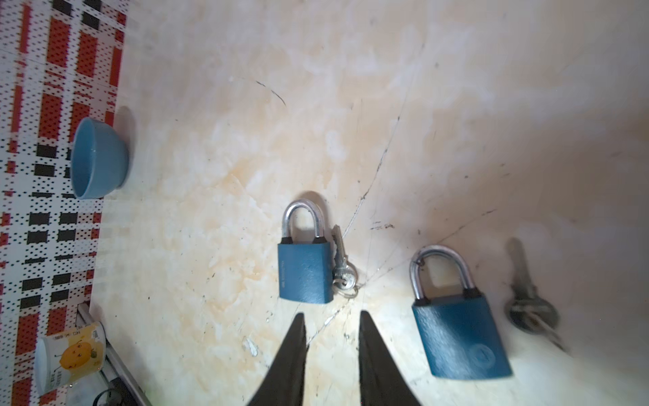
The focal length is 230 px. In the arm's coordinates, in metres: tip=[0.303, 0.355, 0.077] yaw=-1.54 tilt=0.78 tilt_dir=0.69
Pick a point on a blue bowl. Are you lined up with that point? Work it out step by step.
Blue bowl: at (100, 153)
Going straight down, the gripper lands at: (377, 290)
Gap right in the picture ≈ -0.385 m
Gap up in the picture ≈ 0.138 m
Picture right, in the arm's axes = (cos(yaw), sin(yaw)) = (cos(-1.54), sin(-1.54)) = (0.031, -1.000)
Picture up, in the arm's axes = (-sin(yaw), cos(yaw)) = (1.000, 0.031)
Move = gap right × picture right + gap up × picture up = -0.385 × (0.031, -1.000) + 0.138 × (1.000, 0.031) = (0.126, 0.389) m
New position = tip + move = (0.303, 0.355) + (0.126, 0.389) = (0.429, 0.744) m
Length of the move = √(0.126² + 0.389²) = 0.409 m
Lined up (within 0.02 m)? 0.409 ≥ 0.02, so no
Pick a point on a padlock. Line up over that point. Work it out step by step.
Padlock: at (460, 339)
Going straight down, the gripper lands at: (377, 290)
Gap right in the picture ≈ 0.047 m
Gap up in the picture ≈ -0.013 m
Picture right, in the arm's axes = (cos(yaw), sin(yaw)) = (cos(-1.54), sin(-1.54)) = (0.031, -1.000)
Picture up, in the arm's axes = (-sin(yaw), cos(yaw)) = (1.000, 0.031)
Move = gap right × picture right + gap up × picture up = 0.047 × (0.031, -1.000) + (-0.013) × (1.000, 0.031) = (-0.012, -0.047) m
New position = tip + move = (0.303, 0.355) + (-0.012, -0.047) = (0.291, 0.308) m
Length of the move = √((-0.012)² + (-0.047)²) = 0.049 m
Lined up to begin with (within 0.02 m)? 0.049 ≥ 0.02, so no
